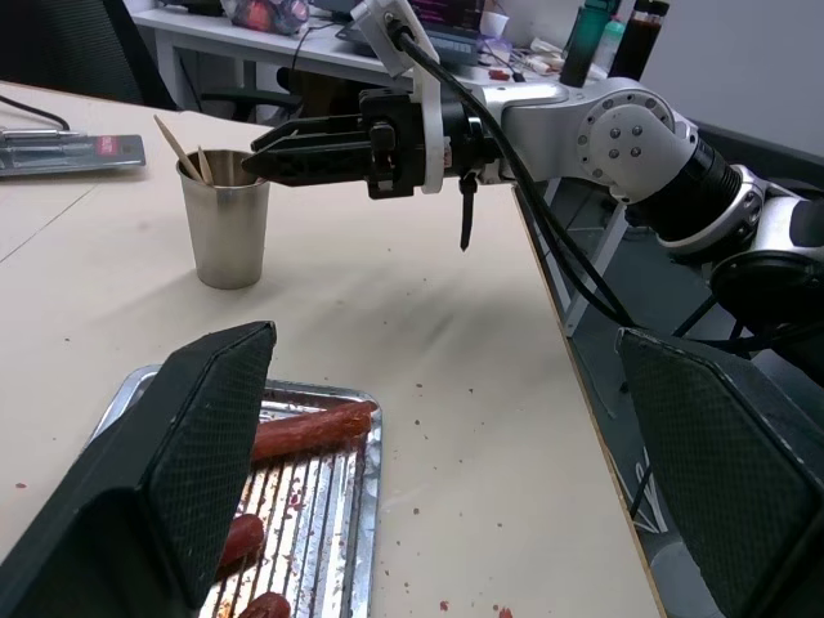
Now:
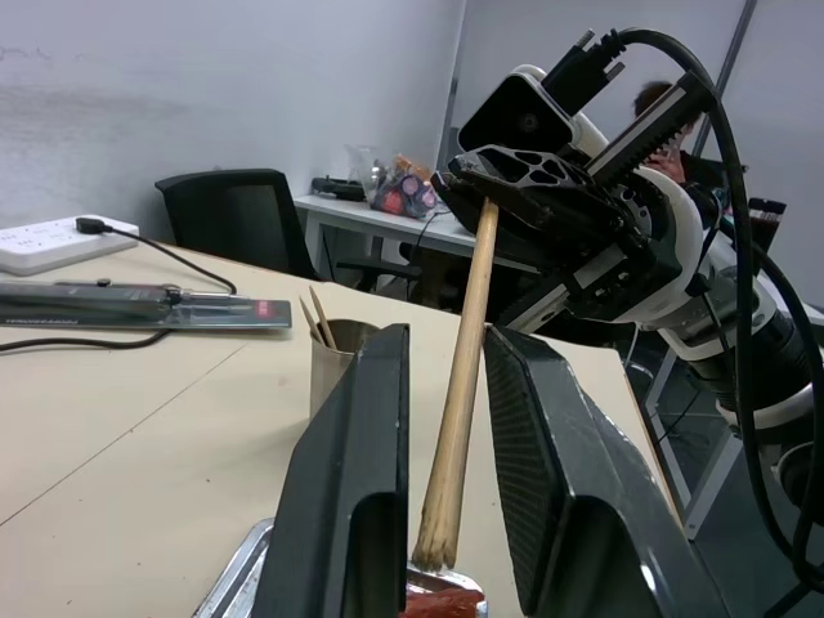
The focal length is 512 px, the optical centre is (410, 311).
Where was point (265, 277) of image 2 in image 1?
[106, 109]
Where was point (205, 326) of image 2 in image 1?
[33, 171]
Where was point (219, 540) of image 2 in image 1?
[91, 396]
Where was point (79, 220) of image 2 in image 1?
out of view
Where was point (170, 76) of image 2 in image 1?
out of view
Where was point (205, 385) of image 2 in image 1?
[47, 239]
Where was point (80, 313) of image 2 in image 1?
out of view
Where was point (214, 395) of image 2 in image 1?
[61, 249]
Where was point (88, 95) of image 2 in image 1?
out of view
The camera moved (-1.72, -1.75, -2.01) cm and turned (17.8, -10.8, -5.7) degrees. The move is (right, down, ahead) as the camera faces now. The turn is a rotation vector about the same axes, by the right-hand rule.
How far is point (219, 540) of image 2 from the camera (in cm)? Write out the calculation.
Same point in image 1: (91, 396)
Lens distortion: small
With the camera's turn undone = (91, 396) rotated by (-17.8, 10.8, 5.7) degrees = (176, 528)
Parallax in x = 176 - 219 = -43 px
Pixels from centre = 176 - 410 = -234 px
Depth = (focal length * move right - pixels from centre * move ahead) / parallax = (512 * (-1.72) - (-234) * (-2.01)) / (-43) = (-880.64 - 470.34) / (-43) = -1350.98 / (-43) = 31.4 cm
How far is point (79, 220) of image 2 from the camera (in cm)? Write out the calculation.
Same point in image 1: out of view, so can't triangulate
Depth by eye: about 70.8 cm
